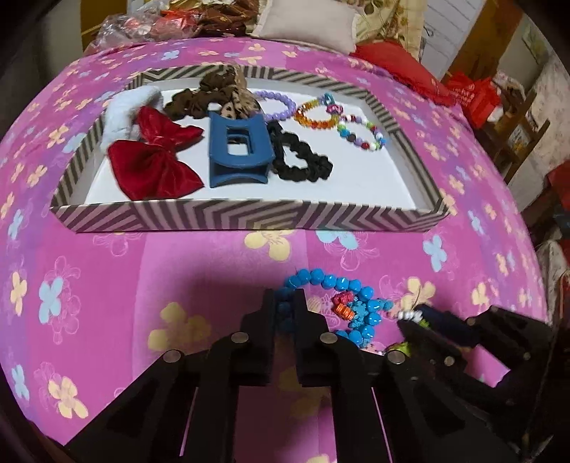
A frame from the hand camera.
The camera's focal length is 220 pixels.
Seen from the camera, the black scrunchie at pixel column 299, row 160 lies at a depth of 19.4cm.
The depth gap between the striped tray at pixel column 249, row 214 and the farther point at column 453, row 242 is 7.1cm.
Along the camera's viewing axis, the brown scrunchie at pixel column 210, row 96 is 18.1cm out.
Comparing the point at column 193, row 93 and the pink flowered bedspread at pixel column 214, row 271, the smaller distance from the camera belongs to the pink flowered bedspread at pixel column 214, row 271.
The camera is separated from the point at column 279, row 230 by 15.7cm.
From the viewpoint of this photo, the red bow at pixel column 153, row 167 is 13.1cm away.
